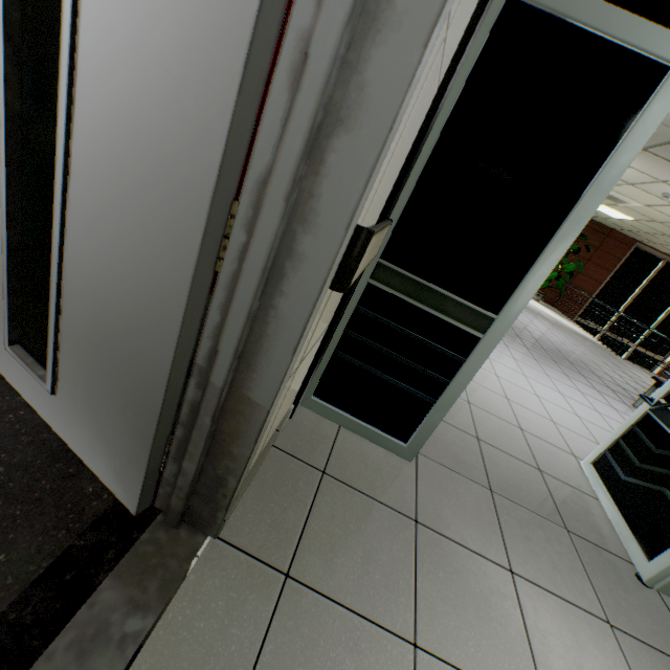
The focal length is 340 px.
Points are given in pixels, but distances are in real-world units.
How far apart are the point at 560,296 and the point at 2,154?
629 inches

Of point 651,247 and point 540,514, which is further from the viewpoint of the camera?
point 651,247

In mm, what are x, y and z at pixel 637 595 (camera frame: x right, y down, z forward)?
(1617, 1393, 1794)

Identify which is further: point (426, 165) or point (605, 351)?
point (605, 351)

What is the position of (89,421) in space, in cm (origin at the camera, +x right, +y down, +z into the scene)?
(-83, 29, 113)

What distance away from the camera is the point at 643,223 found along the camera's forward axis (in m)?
9.44

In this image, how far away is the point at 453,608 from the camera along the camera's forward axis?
133cm

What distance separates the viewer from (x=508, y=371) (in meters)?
4.14

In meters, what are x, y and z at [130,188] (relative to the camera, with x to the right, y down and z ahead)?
(-0.48, -0.34, 0.78)

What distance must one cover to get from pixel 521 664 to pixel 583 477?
6.15 feet

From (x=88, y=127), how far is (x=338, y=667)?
64.7 inches

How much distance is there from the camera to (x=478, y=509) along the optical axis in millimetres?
1859

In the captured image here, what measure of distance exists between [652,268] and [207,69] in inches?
672

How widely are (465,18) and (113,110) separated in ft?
3.27

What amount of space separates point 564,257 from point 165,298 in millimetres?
14132

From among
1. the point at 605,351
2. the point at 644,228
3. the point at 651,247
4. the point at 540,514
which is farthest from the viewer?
the point at 651,247

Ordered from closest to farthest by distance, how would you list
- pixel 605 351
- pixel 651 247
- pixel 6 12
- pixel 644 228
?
pixel 6 12 → pixel 605 351 → pixel 644 228 → pixel 651 247

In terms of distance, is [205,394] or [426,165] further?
[426,165]

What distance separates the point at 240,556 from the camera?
117 centimetres

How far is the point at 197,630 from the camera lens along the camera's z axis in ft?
3.16

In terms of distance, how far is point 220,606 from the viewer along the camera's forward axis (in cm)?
103

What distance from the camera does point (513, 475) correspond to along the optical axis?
2.27m

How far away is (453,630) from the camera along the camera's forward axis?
1254 millimetres
